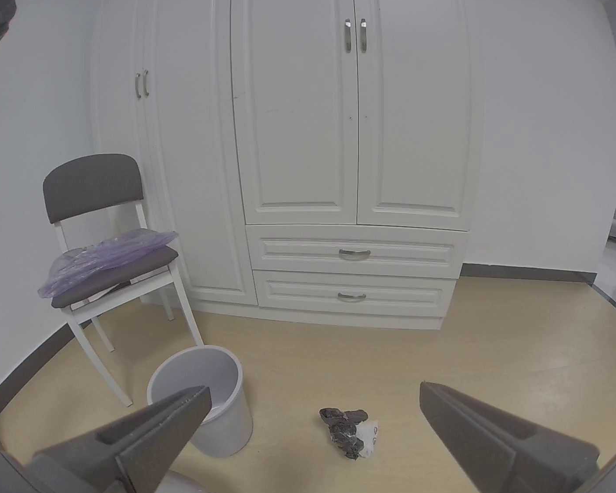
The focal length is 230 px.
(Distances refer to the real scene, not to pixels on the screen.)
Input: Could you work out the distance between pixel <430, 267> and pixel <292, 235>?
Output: 508 millimeters
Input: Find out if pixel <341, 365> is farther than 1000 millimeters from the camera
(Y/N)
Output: N
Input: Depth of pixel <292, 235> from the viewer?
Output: 807 millimeters
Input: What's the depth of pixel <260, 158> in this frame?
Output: 734 millimeters
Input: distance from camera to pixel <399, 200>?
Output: 705 millimeters
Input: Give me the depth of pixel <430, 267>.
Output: 753 millimeters
